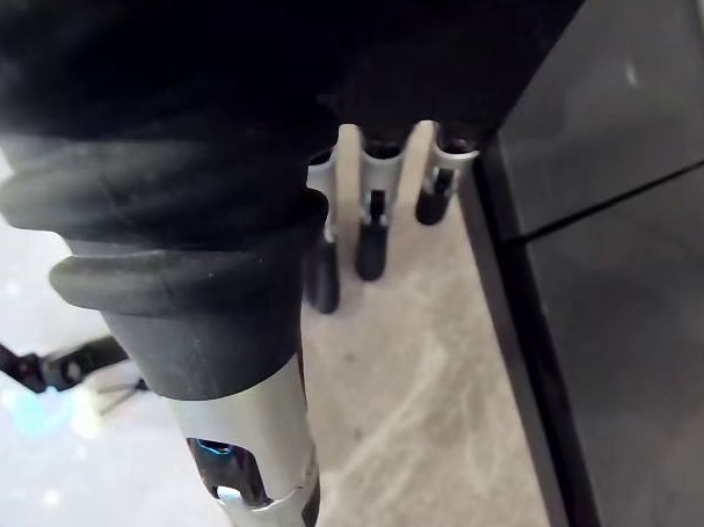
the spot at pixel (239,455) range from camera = 7 centimetres
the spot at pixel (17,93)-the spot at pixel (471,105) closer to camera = the spot at pixel (17,93)
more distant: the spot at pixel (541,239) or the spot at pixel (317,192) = the spot at pixel (541,239)
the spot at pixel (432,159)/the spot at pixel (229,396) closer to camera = the spot at pixel (229,396)
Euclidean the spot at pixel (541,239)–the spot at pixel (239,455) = 17 centimetres
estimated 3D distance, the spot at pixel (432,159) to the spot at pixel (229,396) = 9 centimetres
